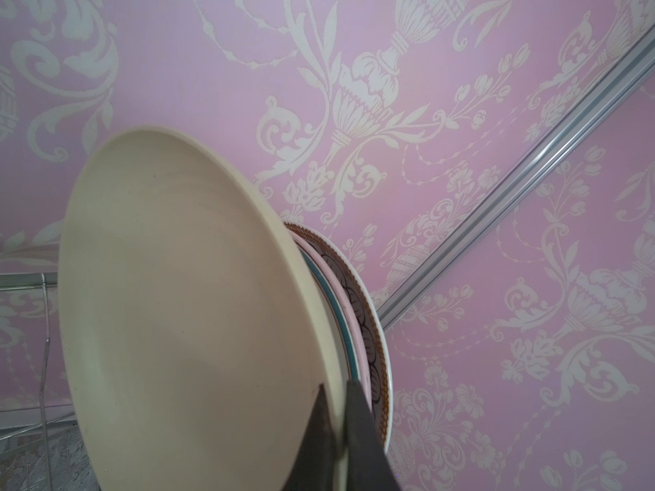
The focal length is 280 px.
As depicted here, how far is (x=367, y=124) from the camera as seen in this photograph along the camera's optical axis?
0.312 metres

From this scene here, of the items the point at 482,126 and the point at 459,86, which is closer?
the point at 459,86

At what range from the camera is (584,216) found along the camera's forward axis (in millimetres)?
399

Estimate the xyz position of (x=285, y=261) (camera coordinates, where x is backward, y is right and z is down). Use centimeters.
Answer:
(-8.3, -1.2, 0.4)

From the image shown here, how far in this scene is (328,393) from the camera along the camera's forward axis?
3.15 inches

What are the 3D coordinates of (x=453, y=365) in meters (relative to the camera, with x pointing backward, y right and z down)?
(-0.500, 0.231, 0.206)

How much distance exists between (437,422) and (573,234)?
0.374 meters

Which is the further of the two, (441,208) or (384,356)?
(441,208)

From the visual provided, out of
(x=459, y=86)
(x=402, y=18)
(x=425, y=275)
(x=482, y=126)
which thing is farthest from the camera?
(x=425, y=275)

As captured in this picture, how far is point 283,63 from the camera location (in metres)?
0.246

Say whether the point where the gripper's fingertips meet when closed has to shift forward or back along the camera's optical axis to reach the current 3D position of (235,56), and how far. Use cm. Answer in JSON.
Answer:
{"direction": "forward", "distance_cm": 13.6}

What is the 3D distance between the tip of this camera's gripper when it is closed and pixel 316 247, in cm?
9.4

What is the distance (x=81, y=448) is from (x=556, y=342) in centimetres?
68.7

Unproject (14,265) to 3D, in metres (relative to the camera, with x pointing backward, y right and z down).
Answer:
(-0.277, -0.300, 0.018)

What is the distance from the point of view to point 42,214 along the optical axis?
258mm

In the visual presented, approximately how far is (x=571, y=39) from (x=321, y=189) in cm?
36.1

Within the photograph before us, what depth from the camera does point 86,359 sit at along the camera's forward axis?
0.179 metres

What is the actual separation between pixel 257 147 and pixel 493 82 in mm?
299

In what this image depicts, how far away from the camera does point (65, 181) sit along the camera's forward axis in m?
0.248

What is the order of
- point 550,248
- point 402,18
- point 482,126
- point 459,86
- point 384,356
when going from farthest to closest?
point 550,248 → point 482,126 → point 459,86 → point 402,18 → point 384,356

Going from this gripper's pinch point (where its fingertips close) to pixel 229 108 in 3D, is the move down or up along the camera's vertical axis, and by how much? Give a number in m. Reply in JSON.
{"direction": "up", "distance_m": 0.166}

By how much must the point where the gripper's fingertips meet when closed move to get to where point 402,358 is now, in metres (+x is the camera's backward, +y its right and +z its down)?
(-0.482, 0.156, 0.172)

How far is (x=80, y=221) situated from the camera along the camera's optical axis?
0.151m

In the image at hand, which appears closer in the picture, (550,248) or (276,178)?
(276,178)

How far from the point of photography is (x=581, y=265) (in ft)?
1.287

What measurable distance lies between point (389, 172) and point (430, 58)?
12.8cm

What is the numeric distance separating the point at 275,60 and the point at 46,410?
0.526m
